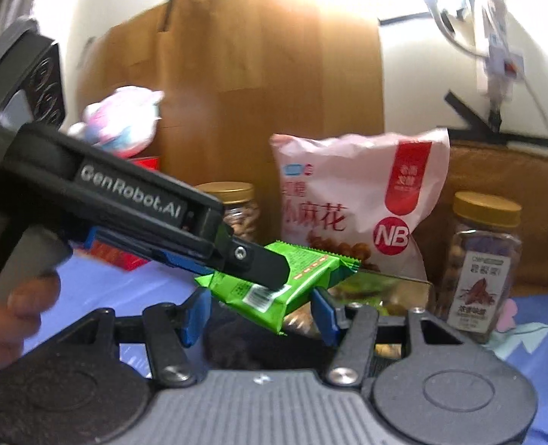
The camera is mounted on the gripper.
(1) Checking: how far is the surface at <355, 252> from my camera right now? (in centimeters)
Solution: 32.0 centimeters.
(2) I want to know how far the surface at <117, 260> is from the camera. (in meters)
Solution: 0.464 meters.
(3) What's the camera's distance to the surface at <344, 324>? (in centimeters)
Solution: 9.3 centimeters.
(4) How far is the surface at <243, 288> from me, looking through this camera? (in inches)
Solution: 6.3 inches.
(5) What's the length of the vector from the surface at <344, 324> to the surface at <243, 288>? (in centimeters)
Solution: 8.1 centimeters.
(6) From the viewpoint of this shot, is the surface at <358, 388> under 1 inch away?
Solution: No.
